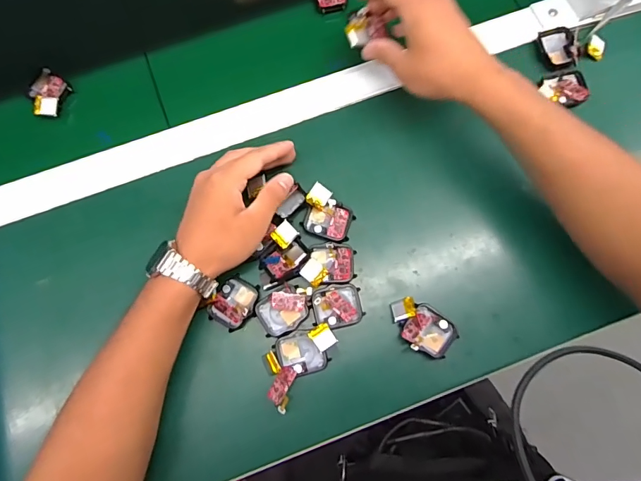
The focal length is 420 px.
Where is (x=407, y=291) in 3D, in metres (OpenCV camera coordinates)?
(0.082, 0.048, 0.394)

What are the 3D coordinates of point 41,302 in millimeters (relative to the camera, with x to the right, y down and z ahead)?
(-261, 58, 389)

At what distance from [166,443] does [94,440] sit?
7.4 centimetres

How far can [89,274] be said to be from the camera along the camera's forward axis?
40.0 cm

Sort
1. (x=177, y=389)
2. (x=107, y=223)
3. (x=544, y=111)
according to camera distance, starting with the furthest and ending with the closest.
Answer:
(x=107, y=223) → (x=177, y=389) → (x=544, y=111)

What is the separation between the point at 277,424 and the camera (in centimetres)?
37.9

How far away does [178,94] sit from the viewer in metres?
0.45

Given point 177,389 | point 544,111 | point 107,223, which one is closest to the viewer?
point 544,111

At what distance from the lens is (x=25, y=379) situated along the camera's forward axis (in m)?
0.38

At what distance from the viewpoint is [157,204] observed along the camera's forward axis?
41.8 cm

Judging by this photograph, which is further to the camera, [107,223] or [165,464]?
[107,223]

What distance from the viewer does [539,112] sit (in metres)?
0.33

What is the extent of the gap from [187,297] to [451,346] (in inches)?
9.36

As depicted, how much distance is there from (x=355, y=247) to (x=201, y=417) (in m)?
0.21

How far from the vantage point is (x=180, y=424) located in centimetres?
36.5

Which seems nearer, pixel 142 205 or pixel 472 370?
pixel 472 370

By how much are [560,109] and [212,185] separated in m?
0.28

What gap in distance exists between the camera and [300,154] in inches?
16.45

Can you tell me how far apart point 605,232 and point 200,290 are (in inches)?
12.70

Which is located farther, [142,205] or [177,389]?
[142,205]

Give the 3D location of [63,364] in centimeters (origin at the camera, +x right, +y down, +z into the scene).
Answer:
(-23.7, 11.4, 38.4)

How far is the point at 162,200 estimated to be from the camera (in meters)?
0.42

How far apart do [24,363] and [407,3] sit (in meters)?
0.47
